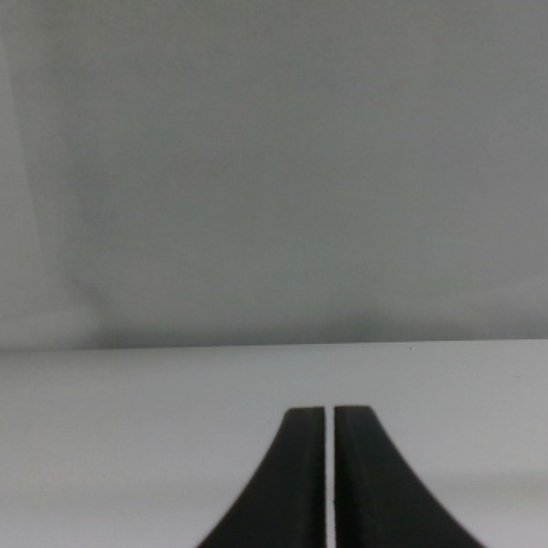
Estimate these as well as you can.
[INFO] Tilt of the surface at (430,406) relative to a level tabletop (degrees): 0
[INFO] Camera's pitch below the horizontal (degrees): 22
